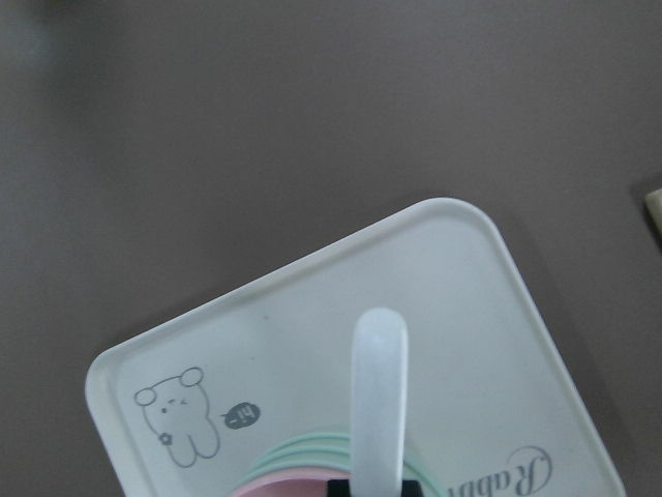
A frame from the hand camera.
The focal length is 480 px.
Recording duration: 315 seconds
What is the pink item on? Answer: The white tray
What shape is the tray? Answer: The tray is a rectangle with rounded corners.
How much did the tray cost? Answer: Can't tell from the photo
Depth reading at pixel 613,184 (inches)? A rough figure will do. Answer: 11
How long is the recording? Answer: 315 seconds
Depth reading at the spot seen at 380,393 (inches)? A rough figure will do. Answer: 8
distance the spot seen at 380,393 and the tray seen at 311,343
Use inches. A rough figure will do. Answer: 5
I'd like to know which is nearer the camera: pixel 84,125 or pixel 613,181. Answer: pixel 613,181
